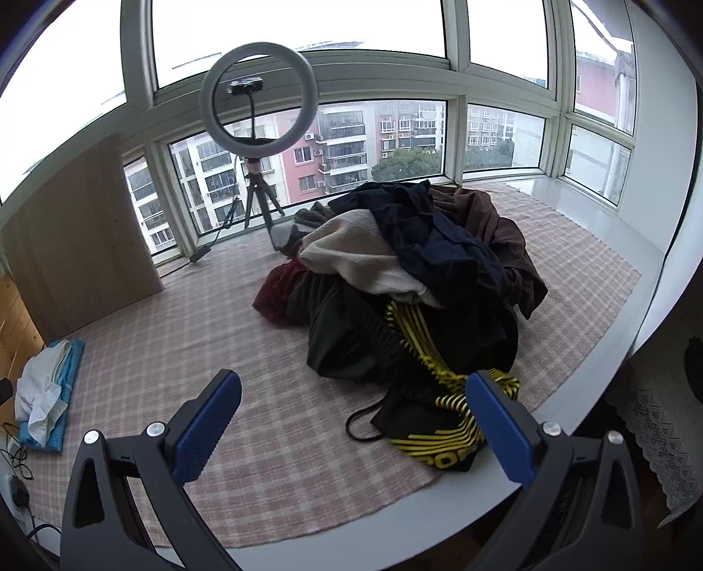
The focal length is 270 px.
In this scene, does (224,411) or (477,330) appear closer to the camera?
(224,411)

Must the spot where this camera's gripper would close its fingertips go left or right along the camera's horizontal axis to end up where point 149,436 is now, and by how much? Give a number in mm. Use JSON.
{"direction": "left", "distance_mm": 64}

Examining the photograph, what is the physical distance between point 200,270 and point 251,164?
0.911 ft

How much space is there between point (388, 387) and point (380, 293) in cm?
12.3

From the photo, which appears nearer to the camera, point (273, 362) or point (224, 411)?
point (224, 411)

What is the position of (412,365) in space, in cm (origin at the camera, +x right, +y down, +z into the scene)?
(6.8, 8.3, 29.0)

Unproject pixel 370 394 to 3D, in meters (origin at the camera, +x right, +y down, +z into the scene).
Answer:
(0.025, 0.134, 0.332)

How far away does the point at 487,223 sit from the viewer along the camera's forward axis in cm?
41.3

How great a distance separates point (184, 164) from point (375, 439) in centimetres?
71.7

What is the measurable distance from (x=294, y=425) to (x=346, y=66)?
0.733m

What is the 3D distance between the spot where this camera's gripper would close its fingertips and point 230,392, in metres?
0.060

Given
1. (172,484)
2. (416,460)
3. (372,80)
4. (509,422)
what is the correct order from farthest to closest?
(372,80), (416,460), (509,422), (172,484)

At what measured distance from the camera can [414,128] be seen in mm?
712

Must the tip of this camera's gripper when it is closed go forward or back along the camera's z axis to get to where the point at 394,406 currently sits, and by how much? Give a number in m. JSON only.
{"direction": "forward", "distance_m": 0.166}

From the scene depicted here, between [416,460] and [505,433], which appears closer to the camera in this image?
[505,433]

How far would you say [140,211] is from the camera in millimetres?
538

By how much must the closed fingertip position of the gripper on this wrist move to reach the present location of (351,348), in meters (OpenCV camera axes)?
(-0.001, 0.033, 0.197)

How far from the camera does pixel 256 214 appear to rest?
2.249 ft

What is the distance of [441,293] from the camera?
27.9cm

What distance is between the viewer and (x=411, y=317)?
0.310m

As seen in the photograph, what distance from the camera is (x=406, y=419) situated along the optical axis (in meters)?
0.281

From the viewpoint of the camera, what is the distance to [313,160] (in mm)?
686

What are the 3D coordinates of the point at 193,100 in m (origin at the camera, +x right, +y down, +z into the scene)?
(-0.344, -0.417, 0.405)

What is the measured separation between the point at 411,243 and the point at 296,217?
0.830 ft

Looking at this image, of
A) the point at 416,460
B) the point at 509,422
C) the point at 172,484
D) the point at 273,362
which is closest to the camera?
the point at 172,484

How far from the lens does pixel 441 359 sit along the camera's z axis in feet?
0.963

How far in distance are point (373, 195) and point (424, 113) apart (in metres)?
0.585
